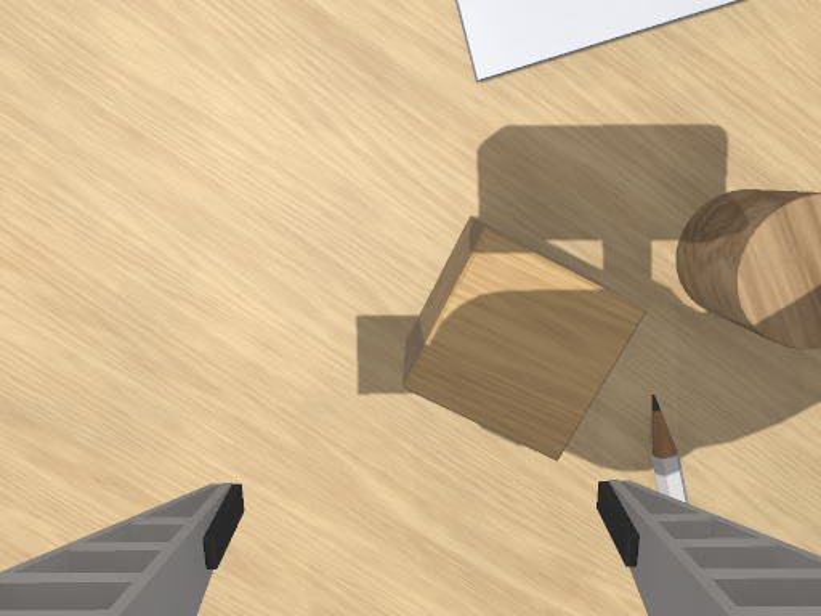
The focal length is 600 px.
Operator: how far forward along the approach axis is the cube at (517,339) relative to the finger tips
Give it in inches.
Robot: about 3.0 in
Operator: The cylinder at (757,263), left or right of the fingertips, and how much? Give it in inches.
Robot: right by 3.8 in
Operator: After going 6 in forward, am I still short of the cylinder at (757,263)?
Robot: nope
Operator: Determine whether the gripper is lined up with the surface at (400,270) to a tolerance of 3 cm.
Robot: yep
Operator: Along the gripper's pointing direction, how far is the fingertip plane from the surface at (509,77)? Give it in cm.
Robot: about 12.9 cm
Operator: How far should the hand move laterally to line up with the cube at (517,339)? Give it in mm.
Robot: right by 28 mm
